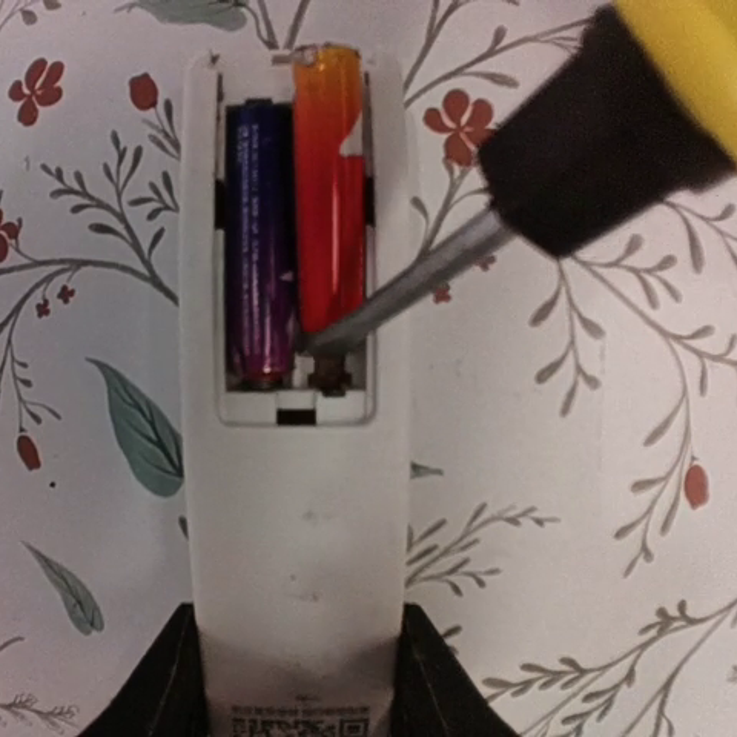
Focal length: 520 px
Operator: From the jaws, how far left or right is the yellow handle?
Robot: Estimate: 1.3 inches to the right.
Operator: displacement to the screwdriver, fingertip origin, gripper axes
Robot: 1.1 inches to the right, 3.6 inches up and 1.1 inches back in the gripper frame.
Operator: In the wrist-mounted camera's picture, how far above or below the tool's aim does the yellow handle appear?
Robot: A correction of 3.7 inches up.
